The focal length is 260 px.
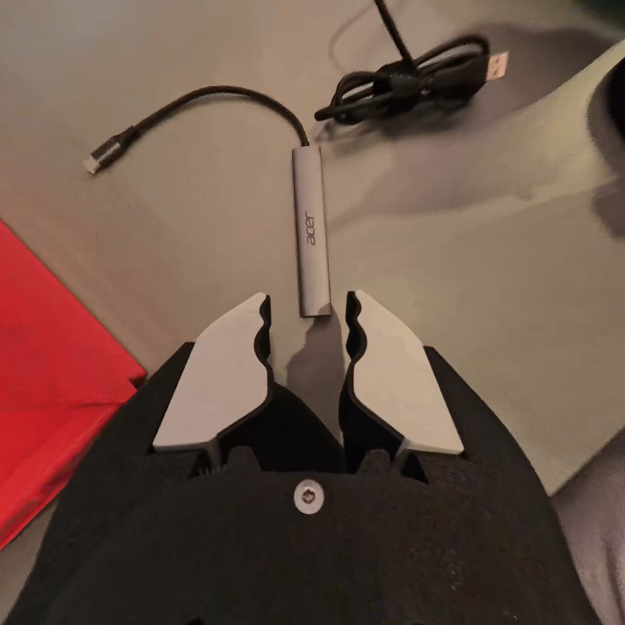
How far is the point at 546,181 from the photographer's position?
194 mm

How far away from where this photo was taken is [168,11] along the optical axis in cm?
20.4

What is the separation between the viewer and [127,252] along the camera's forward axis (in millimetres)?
190

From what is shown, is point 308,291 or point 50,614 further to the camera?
point 308,291

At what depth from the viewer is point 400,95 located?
174 mm

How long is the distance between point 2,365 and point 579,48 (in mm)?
404

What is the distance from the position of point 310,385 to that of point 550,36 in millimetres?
323

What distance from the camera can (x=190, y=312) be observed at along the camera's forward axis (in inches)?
7.37

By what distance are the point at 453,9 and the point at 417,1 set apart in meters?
0.029

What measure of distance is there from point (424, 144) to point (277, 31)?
0.473ft

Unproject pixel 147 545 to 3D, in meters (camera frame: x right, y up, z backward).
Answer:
(-0.027, -0.038, -0.043)

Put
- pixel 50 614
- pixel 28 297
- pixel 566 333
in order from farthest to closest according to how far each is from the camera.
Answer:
pixel 566 333
pixel 28 297
pixel 50 614

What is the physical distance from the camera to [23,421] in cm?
17.8

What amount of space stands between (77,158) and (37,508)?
230 millimetres

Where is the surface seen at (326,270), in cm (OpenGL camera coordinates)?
(1.0, 3.0, -18.4)

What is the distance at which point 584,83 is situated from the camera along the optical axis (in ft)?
0.654

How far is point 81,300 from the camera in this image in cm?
18.7

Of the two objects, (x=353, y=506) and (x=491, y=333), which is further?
(x=491, y=333)

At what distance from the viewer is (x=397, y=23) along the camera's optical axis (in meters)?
0.203

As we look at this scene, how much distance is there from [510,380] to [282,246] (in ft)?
0.612

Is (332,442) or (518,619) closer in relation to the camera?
(518,619)

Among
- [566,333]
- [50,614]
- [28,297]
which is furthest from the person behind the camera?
[566,333]

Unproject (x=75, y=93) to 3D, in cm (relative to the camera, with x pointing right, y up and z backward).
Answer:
(-17.9, 16.5, -19.8)
